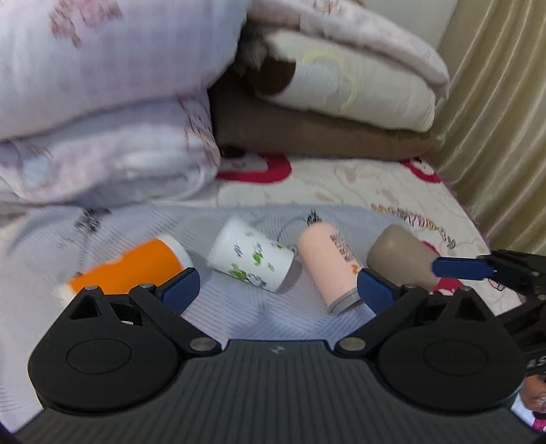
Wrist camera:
Answer this for the image: the light striped cloth at pixel (238, 317) closer to the camera than the beige cup at pixel (399, 254)?
Answer:
Yep.
Depth comparison between the orange cup at pixel (136, 264) and the patterned bedsheet at pixel (375, 184): which is farther?
Answer:
The patterned bedsheet.
what is distance of the pink cup at pixel (329, 263) to the camera
Answer:
28.6 centimetres.
Give me the range from the camera to pixel (334, 300).
Answer:
26.9 centimetres.
Distance, the patterned bedsheet at pixel (375, 184) to pixel (334, 300)?
Answer:
37.3 centimetres.
Distance of pixel (218, 281) from the lens?
Answer:
28.8 centimetres.
How far is the pink cup at pixel (329, 263) to pixel (218, 281)?
Answer:
13.1 centimetres.
